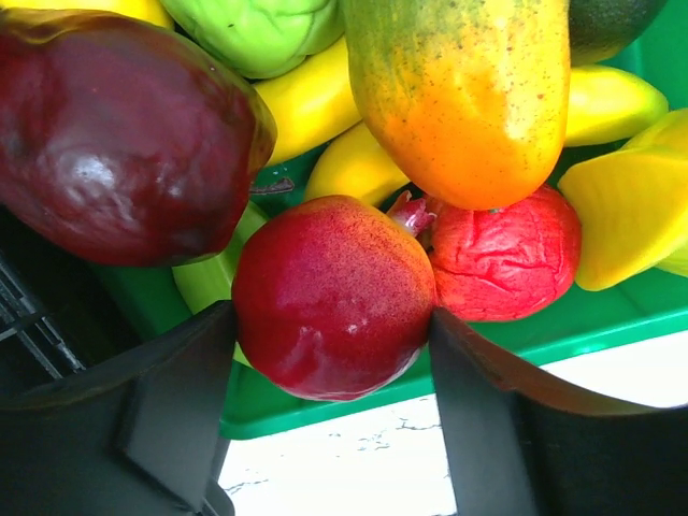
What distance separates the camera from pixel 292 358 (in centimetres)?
11.8

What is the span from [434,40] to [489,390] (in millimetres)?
79

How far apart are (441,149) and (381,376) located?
67 millimetres

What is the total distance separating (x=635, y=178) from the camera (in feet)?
0.410

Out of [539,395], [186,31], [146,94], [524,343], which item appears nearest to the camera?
[539,395]

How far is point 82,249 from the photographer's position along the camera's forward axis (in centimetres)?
11.3

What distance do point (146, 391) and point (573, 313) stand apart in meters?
0.162

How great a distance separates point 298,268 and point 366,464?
23.0 centimetres

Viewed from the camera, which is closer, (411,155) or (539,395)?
(539,395)

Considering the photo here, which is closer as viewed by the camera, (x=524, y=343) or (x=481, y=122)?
(x=481, y=122)

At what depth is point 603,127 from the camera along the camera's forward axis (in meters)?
0.154

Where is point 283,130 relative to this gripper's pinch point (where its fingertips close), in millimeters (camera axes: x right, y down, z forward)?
(-18, -69, 12)

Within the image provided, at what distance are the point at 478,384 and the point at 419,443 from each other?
22.8cm

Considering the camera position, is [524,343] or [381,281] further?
[524,343]

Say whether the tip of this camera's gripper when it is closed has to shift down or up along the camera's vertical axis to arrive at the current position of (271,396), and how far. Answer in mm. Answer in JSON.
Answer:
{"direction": "down", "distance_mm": 45}

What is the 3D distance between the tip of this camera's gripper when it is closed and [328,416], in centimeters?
6.7

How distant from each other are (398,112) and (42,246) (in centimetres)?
12.2

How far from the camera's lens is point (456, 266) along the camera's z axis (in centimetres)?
15.1

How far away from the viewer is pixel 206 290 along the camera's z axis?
18.4cm

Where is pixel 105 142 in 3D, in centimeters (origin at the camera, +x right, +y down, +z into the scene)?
(-5.8, -2.9, 10.0)

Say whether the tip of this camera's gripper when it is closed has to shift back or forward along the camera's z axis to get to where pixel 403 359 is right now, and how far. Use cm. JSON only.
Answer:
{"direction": "back", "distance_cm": 2.4}

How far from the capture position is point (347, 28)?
12.2 cm

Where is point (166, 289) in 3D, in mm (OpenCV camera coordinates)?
(-82, 12, 190)

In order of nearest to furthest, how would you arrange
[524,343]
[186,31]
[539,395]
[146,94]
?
[539,395] → [146,94] → [186,31] → [524,343]

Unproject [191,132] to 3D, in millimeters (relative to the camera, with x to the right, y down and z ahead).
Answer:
(-40, -34, 108)

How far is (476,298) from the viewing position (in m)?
0.154

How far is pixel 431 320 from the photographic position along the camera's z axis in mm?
128
